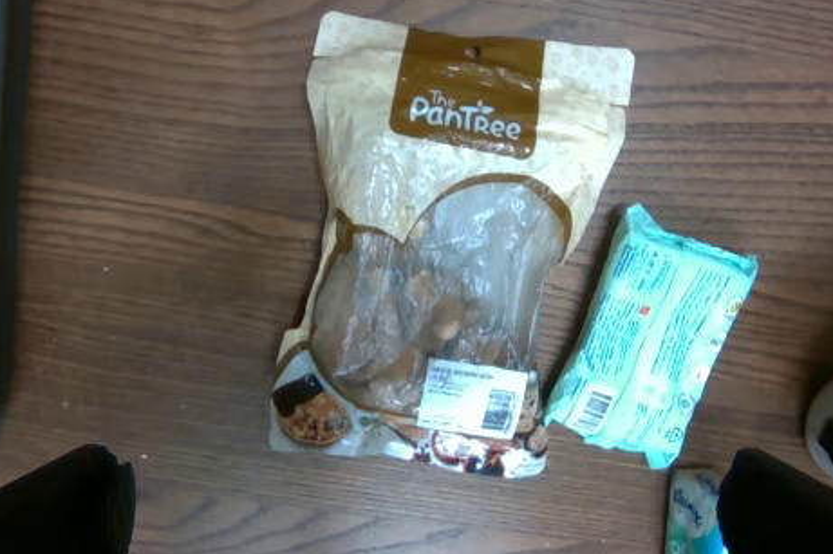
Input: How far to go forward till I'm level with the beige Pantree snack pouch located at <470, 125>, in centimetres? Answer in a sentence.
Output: Moving straight along its axis, the tool tip reaches the level of the beige Pantree snack pouch located at <470, 125> after 21.2 centimetres.
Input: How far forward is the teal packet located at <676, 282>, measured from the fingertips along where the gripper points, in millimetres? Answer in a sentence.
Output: The forward offset of the teal packet located at <676, 282> from the gripper's fingertips along the gripper's pointing direction is 190 millimetres.
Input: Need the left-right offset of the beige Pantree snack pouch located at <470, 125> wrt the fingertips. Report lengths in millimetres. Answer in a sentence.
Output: The left/right displacement of the beige Pantree snack pouch located at <470, 125> relative to the tool tip is 30 millimetres to the right.
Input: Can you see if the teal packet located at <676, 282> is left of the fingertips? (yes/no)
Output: no
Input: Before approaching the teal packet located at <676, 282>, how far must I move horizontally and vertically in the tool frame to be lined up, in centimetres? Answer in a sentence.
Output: To center the teal packet located at <676, 282> on the tool axis, the gripper moves 13.5 centimetres to the right and 6.0 centimetres down.
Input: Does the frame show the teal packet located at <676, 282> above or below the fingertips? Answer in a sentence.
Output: In the frame, the teal packet located at <676, 282> is above the fingertips.
